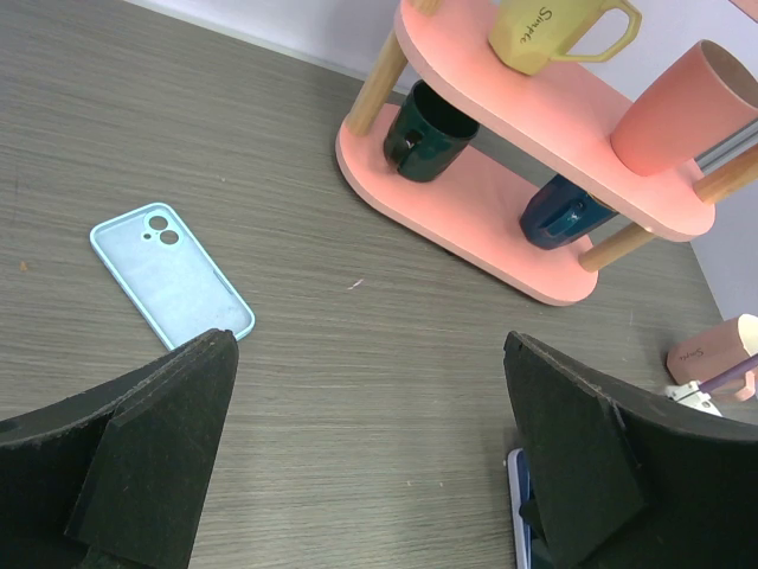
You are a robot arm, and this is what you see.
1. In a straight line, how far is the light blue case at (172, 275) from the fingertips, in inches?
12.6 in
